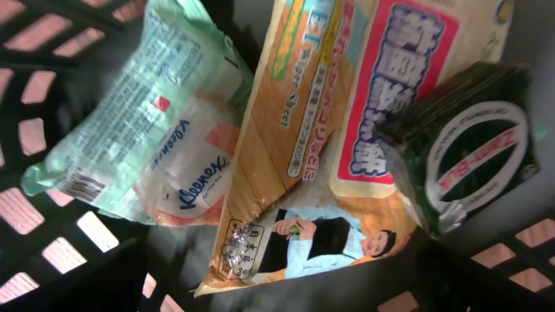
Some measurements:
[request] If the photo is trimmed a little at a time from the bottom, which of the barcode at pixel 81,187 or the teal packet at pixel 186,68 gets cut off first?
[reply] the barcode
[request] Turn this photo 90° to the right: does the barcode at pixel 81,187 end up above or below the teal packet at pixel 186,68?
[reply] above
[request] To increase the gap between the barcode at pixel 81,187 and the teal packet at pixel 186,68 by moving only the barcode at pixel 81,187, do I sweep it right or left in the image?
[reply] left
